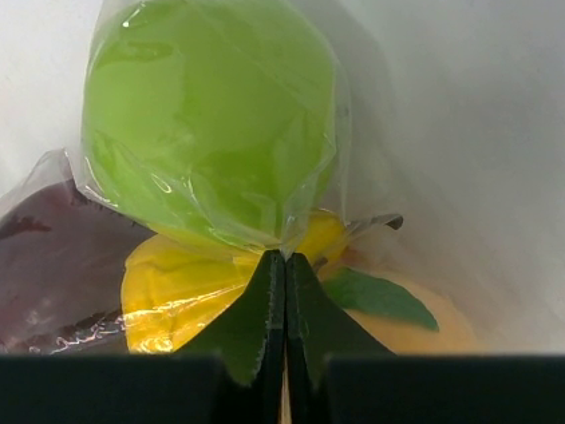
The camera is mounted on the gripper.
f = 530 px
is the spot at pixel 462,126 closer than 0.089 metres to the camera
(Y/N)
N
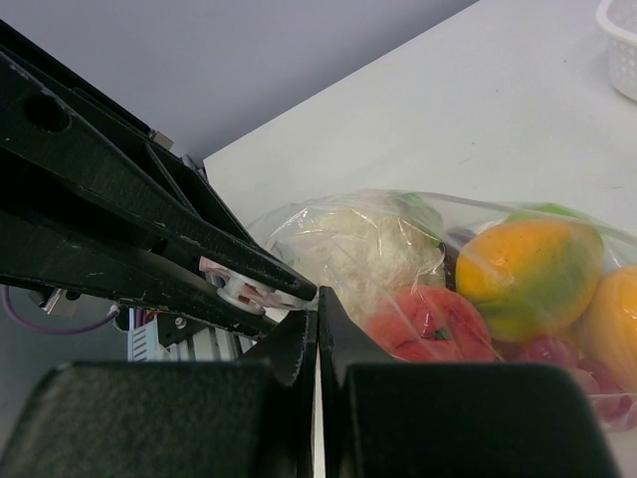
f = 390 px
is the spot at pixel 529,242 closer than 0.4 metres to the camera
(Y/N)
Y
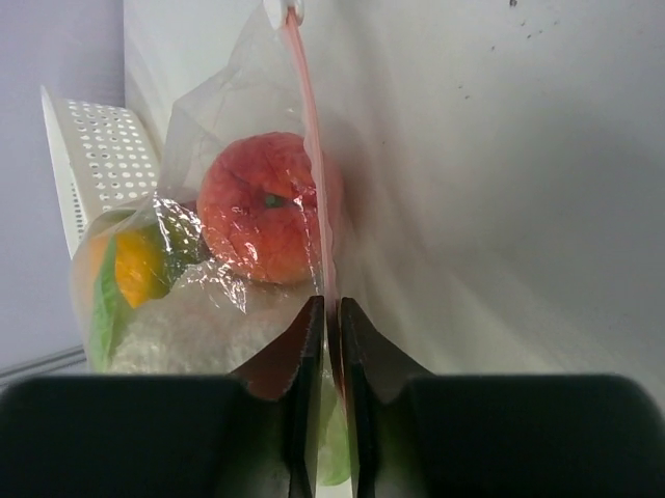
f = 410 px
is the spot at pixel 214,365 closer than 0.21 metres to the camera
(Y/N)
Y
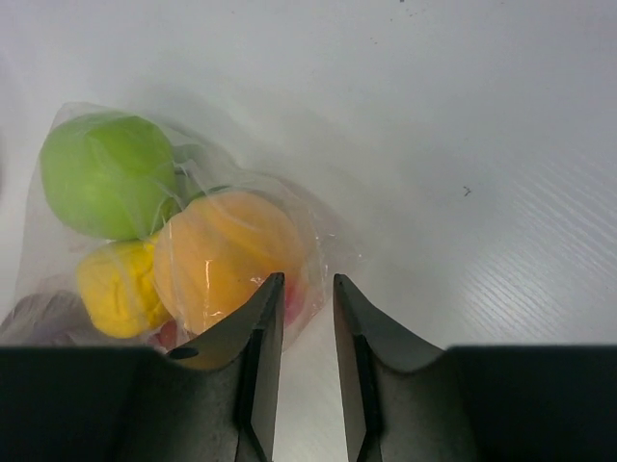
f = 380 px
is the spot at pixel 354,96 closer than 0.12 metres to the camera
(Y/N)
N
